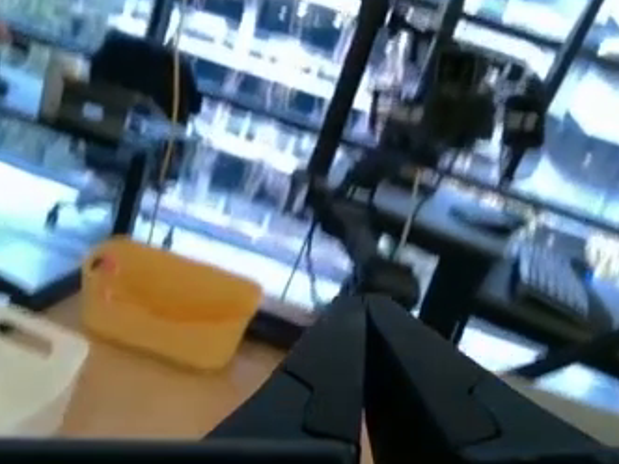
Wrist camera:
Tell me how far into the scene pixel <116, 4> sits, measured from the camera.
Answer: Roughly 127.6 in from the viewpoint.
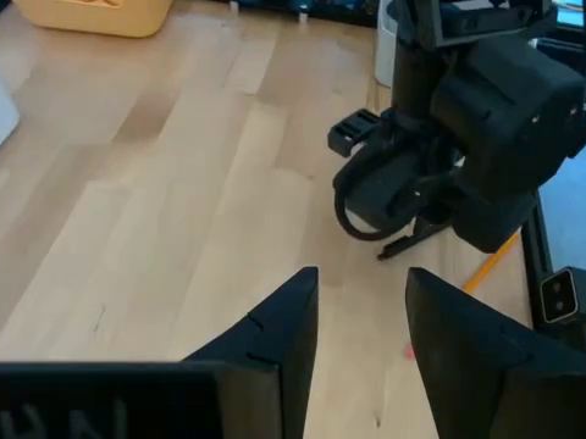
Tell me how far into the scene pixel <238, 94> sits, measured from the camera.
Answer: Roughly 20.5 in from the viewpoint.
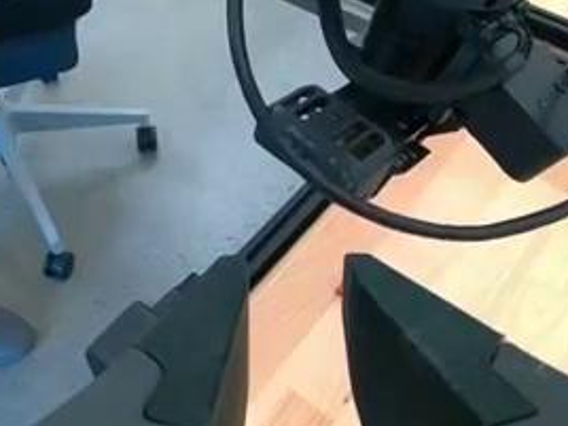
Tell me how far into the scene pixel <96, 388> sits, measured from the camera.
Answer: Roughly 2.6 in from the viewpoint.
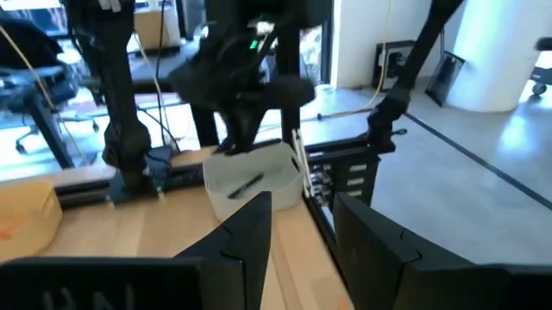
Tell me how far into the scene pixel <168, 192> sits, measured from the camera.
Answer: Roughly 25.5 in from the viewpoint.
